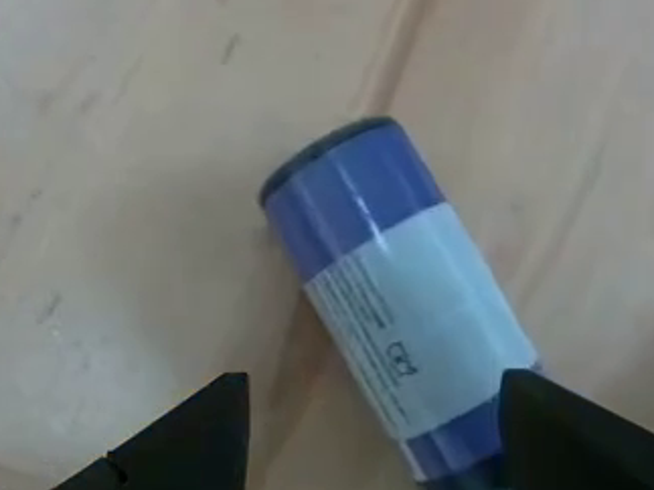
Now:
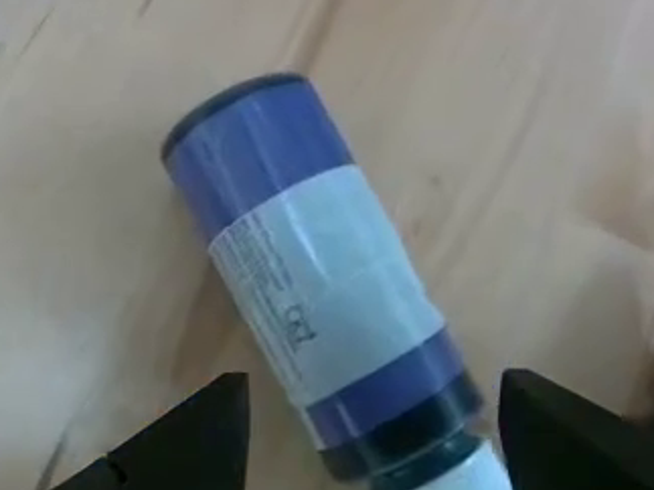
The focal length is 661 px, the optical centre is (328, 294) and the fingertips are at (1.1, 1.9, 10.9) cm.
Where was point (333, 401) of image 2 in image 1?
[432, 435]
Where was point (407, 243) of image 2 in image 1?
[496, 275]
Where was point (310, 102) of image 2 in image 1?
[402, 145]
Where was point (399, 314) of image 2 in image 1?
[497, 349]
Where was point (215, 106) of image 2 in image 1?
[313, 154]
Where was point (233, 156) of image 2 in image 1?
[330, 201]
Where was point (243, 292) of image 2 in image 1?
[342, 328]
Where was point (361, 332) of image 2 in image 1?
[461, 367]
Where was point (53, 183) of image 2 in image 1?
[152, 227]
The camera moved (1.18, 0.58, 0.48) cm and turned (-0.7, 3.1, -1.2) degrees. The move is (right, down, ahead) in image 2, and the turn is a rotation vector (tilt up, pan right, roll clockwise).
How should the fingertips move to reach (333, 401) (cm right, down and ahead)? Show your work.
Same point in image 1: (432, 435)
Lens distortion: small
With the camera's turn undone = (432, 435) rotated by (0.7, -3.1, 1.2) degrees = (393, 427)
Parallax in x = 393 - 333 = 60 px
Pixels from centre = 393 - 328 = 65 px
Depth = (focal length * move right - pixels from centre * move ahead) / parallax = (661 * 1.18 - 65 * 0.48) / 60 = (779.98 - 31.2) / 60 = 748.78 / 60 = 12.5 cm
Right of the camera = (x - centre x) * depth / focal length = (333 - 328) * 12.5 / 661 = 0.1 cm
Down from the camera = (y - centre y) * depth / focal length = (401 - 294) * 12.5 / 661 = 2.0 cm
Offset = (right, down, depth) - fingertips = (0.1, 2.0, 12.5) - (1.1, 1.9, 10.9) = (-1.0, 0.1, 1.6) cm
Between the fingers? maybe
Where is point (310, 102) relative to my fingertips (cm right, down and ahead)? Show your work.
Same point in image 1: (402, 145)
Lens distortion: small
With the camera's turn undone = (402, 145) rotated by (0.7, -3.1, 1.2) degrees = (369, 138)
Parallax in x = 369 - 310 = 59 px
Pixels from centre = 369 - 328 = 41 px
Depth = (focal length * move right - pixels from centre * move ahead) / parallax = (661 * 1.18 - 41 * 0.48) / 59 = (779.98 - 19.68) / 59 = 760.3 / 59 = 12.9 cm
Right of the camera = (x - centre x) * depth / focal length = (310 - 328) * 12.9 / 661 = -0.4 cm
Down from the camera = (y - centre y) * depth / focal length = (102 - 294) * 12.9 / 661 = -3.7 cm
Offset = (right, down, depth) - fingertips = (-0.4, -3.7, 12.9) - (1.1, 1.9, 10.9) = (-1.5, -5.6, 2.0) cm
Between the fingers? no
